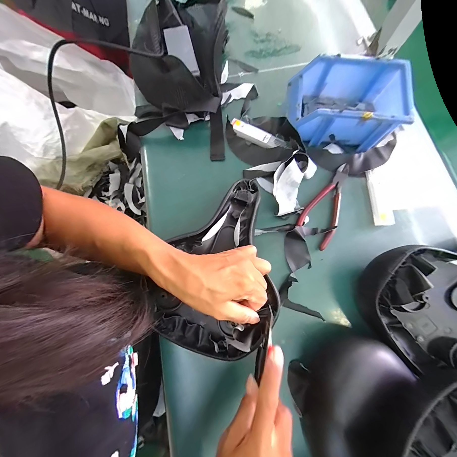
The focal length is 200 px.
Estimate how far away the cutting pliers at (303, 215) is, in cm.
33.5
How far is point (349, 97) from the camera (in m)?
0.302
